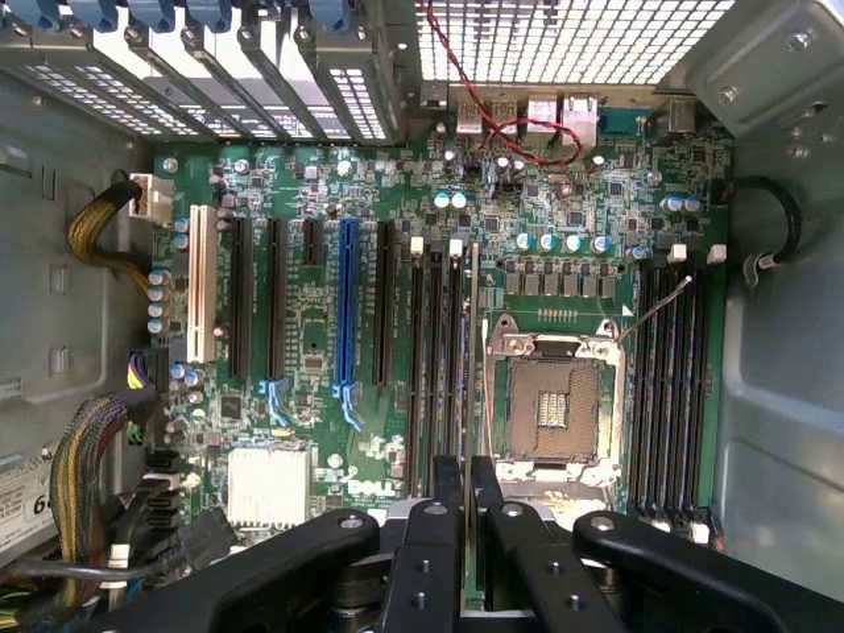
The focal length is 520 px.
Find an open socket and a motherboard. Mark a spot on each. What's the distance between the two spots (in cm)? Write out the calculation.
Open socket: at (554, 396), depth ≈ 28.7 cm
Motherboard: at (317, 330), depth ≈ 29.4 cm
Difference in the image plane ≈ 13.7 cm
Depth difference = 29.4 − 28.7 = 0.7 cm
Straight-line distance = √(difference in the image plane² + depth difference²) = √(13.7² + 0.7²) = 13.7 cm
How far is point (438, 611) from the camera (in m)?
0.07
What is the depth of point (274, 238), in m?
0.28
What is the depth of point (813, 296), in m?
0.22
